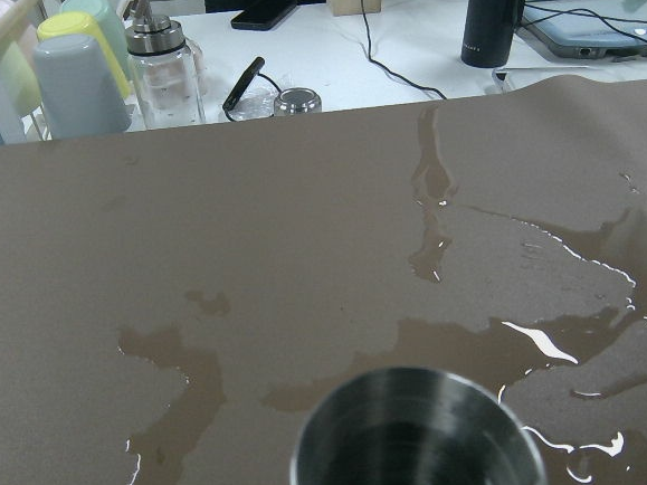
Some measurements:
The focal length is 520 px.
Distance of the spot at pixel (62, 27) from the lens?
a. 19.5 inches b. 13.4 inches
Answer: a. 19.5 inches
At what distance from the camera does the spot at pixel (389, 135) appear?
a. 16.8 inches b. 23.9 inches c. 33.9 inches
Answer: a. 16.8 inches
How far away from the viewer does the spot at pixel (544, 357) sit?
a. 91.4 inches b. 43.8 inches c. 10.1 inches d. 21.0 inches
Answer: c. 10.1 inches
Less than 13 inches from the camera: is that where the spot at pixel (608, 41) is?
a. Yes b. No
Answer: b. No
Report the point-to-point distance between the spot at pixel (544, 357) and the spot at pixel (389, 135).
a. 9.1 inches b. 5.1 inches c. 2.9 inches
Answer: a. 9.1 inches
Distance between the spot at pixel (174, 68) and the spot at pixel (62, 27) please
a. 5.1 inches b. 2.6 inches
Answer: a. 5.1 inches
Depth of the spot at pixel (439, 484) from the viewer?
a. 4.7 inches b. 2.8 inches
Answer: a. 4.7 inches
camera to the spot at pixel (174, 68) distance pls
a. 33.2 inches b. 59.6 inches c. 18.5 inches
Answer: c. 18.5 inches
